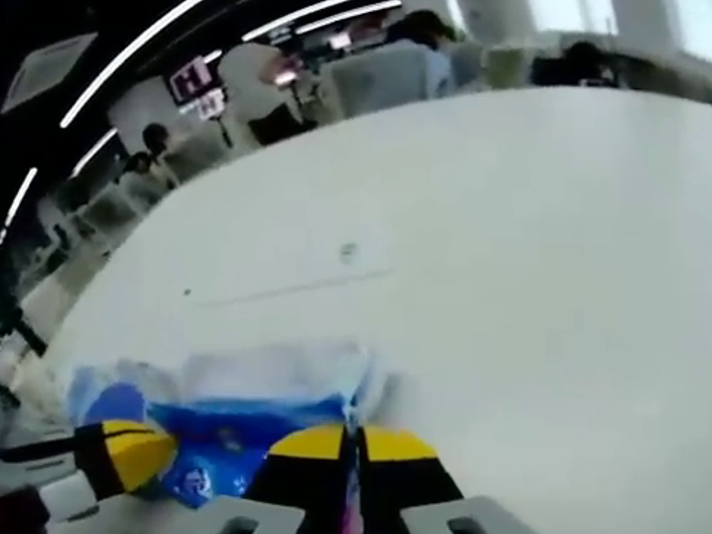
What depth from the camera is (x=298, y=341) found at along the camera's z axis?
0.709 feet

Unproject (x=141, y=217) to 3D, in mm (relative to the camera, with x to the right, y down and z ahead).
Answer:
(-1386, -346, 1661)

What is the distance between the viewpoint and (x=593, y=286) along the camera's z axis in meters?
0.165

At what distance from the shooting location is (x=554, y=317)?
0.532 ft

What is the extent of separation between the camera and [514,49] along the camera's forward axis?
1894 mm

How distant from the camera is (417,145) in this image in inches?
17.23

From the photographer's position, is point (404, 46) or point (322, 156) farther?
point (404, 46)

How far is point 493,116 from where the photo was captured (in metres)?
0.468

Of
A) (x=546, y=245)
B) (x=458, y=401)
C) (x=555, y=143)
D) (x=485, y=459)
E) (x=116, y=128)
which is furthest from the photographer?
(x=116, y=128)

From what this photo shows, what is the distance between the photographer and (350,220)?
32.3 centimetres

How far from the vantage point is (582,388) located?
123 mm

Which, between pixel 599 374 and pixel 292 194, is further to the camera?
pixel 292 194

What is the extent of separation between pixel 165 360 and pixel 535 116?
0.629m

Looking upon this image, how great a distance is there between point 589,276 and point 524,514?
0.520 ft

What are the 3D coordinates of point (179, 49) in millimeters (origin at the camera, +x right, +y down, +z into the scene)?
(-2950, -3815, 3707)

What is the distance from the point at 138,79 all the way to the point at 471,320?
598.4 cm

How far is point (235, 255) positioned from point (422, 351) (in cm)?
26.1

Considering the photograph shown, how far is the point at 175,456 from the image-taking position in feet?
0.467

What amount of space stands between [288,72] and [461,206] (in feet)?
9.959

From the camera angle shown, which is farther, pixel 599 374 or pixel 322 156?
pixel 322 156

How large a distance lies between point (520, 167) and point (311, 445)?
0.343 metres

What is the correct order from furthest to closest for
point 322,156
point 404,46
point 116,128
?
point 116,128 → point 404,46 → point 322,156

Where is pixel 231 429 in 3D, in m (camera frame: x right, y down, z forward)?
(-0.064, 0.083, 0.135)
